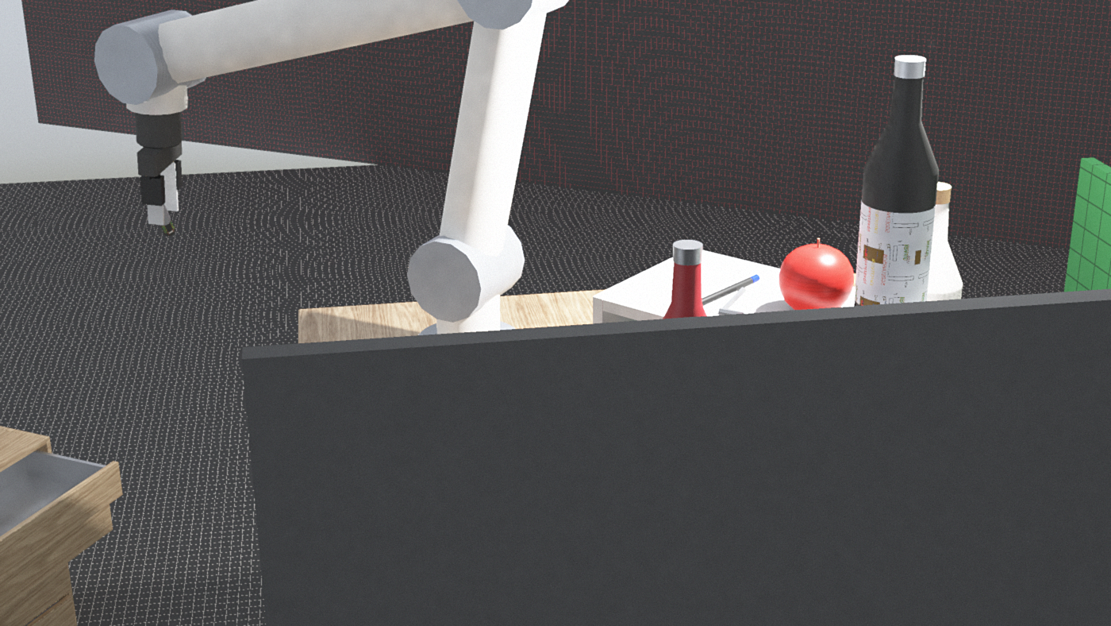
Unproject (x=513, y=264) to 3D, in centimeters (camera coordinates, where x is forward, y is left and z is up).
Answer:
(195.9, 5.4, 6.2)

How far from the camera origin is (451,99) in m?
5.885

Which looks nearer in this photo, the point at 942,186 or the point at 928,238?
the point at 928,238

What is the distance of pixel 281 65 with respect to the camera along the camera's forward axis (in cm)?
614.4

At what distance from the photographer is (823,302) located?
165.0 cm

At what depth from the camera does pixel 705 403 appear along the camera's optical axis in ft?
3.425

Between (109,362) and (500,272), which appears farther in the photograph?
(109,362)

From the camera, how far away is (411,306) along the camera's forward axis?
2.191 m

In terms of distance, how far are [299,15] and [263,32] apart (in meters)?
0.063

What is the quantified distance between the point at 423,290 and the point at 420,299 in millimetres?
14

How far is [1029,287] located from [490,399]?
4099 mm

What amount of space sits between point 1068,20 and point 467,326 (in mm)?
3561

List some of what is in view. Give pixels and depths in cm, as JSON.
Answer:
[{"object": "bottle", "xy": [898, 200], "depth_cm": 154.0}]

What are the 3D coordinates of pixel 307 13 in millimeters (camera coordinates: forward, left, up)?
(1885, 309, 374)

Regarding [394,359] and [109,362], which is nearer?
[394,359]

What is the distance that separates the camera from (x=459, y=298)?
1907 mm

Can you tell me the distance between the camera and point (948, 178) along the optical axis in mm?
5216

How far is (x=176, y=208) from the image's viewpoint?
2.185 meters
